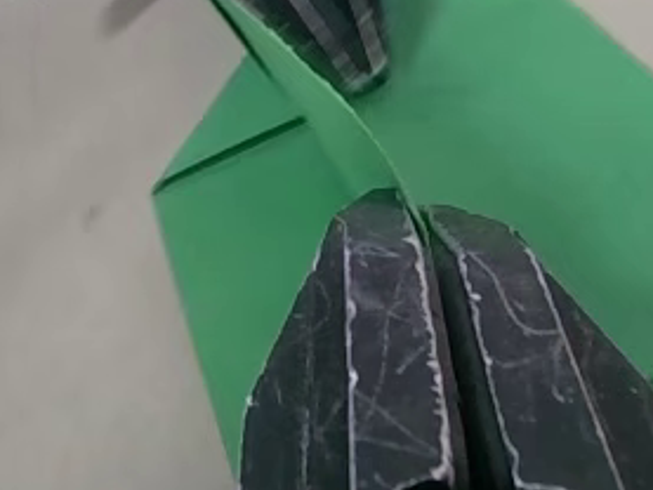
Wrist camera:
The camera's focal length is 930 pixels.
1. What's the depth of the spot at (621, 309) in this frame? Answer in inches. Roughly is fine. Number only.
4
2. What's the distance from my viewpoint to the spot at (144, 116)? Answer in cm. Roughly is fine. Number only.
18
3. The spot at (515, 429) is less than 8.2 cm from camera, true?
yes
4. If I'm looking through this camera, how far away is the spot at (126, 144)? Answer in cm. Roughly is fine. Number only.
18
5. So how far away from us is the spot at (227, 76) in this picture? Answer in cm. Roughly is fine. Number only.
17
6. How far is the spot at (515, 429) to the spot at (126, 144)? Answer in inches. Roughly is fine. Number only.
5
